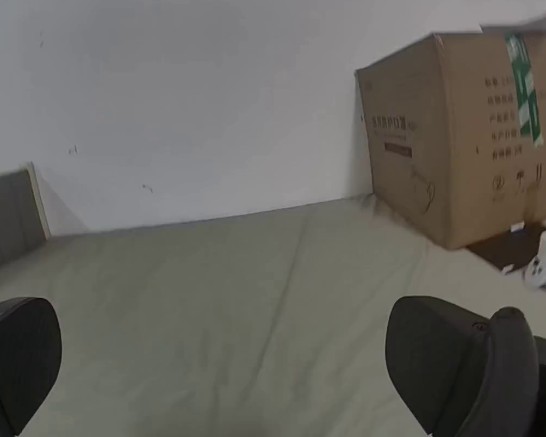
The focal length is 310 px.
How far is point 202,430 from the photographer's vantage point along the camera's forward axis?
342 mm

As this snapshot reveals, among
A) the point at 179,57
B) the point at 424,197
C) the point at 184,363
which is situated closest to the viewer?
the point at 184,363

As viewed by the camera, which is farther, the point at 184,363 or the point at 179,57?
the point at 179,57

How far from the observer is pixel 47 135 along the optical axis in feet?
3.716

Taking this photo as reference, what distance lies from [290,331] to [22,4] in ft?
5.889

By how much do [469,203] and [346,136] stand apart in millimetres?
652

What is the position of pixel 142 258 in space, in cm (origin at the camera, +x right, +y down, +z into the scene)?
(-40.5, 13.7, 91.9)

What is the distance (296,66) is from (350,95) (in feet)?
0.815

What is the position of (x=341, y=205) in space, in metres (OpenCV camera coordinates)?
(0.259, -0.042, 1.163)

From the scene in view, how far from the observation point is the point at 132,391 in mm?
405

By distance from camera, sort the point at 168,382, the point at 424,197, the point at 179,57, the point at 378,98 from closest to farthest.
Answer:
the point at 168,382 < the point at 424,197 < the point at 378,98 < the point at 179,57

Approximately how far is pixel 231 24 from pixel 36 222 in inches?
49.81

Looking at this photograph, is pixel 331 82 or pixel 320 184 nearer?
pixel 331 82

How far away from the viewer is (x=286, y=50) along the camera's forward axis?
1.090 meters

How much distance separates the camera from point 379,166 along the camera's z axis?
1.124 meters

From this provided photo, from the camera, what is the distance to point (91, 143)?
1.160m

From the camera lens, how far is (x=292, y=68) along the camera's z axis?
111.5cm

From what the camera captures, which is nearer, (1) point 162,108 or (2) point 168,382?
(2) point 168,382

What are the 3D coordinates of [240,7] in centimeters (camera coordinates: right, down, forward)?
(-10.5, -83.1, 102.3)

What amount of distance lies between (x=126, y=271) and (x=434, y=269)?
80.5 centimetres

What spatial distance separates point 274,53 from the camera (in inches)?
42.98

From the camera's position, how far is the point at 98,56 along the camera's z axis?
104.4cm

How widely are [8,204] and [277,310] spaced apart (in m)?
1.197
